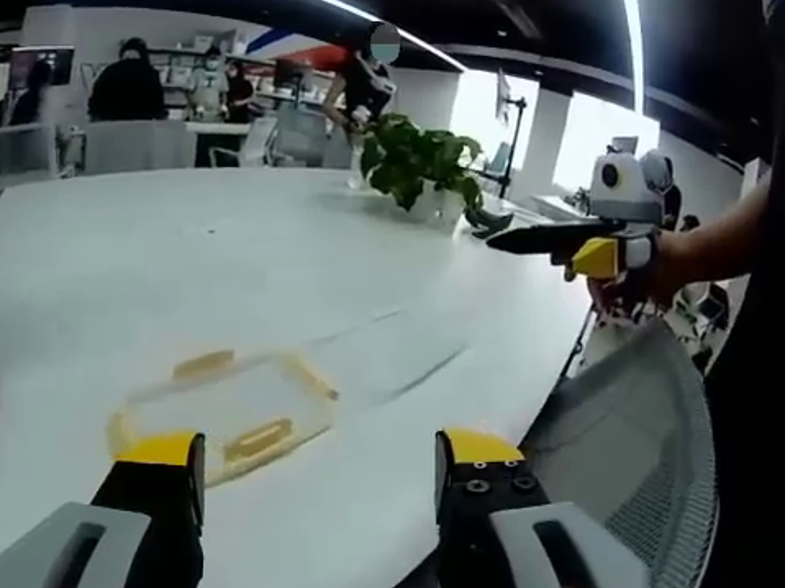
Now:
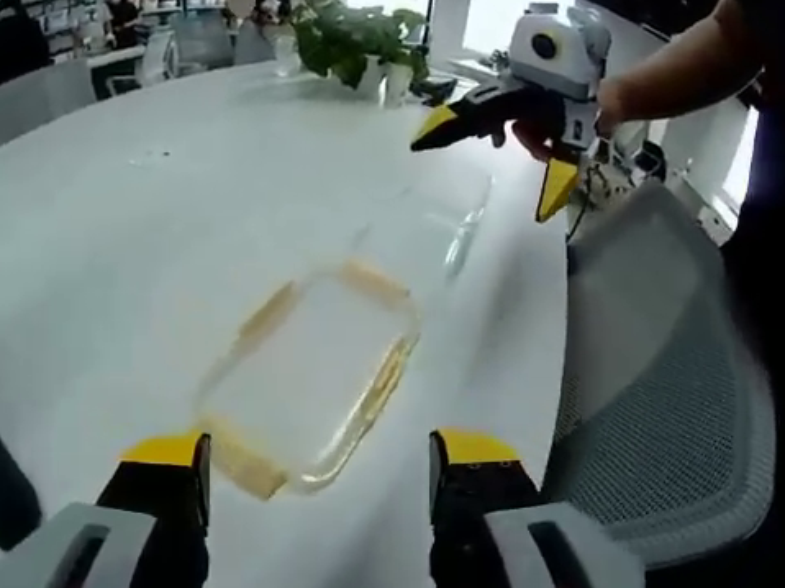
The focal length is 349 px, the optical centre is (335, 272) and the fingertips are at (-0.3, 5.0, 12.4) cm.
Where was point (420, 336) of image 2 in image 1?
[321, 431]
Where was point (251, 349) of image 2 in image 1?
[180, 390]
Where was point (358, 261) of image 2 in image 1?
[302, 356]
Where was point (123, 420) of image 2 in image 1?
[74, 395]
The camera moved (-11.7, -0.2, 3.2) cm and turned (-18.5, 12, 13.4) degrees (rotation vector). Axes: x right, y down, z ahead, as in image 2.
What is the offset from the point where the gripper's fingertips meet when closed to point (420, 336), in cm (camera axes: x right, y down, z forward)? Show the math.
Same point in image 1: (321, 431)
Lens distortion: small
Corrected for the turn = (321, 431) rotated by (18.5, -12, -13.4) degrees = (273, 318)
Disparity in x = 273 - 420 = -147 px
Pixels from centre = 273 - 335 = -62 px
Depth = (focal length * move right - pixels from centre * move ahead) / disparity = (349 * (-11.7) - (-62) * 3.2) / (-147) = (-4083.3 - (-198.4)) / (-147) = -3884.9 / (-147) = 26.4 cm
Right of the camera: about 6.7 cm
Down from the camera: about 5.0 cm
Offset = (right, down, depth) - fingertips = (6.7, 5.0, 26.4) - (-0.3, 5.0, 12.4) = (7.0, 0.0, 14.0) cm
Between the fingers? no
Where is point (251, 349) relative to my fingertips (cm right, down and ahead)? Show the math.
Same point in image 1: (180, 390)
Lens distortion: too large to triangulate
Estimated depth: about 24.2 cm
Right of the camera: about -6.0 cm
Down from the camera: about 5.6 cm
Offset = (right, down, depth) - fingertips = (-6.0, 5.6, 24.2) - (-0.3, 5.0, 12.4) = (-5.7, 0.6, 11.8) cm
Between the fingers? no
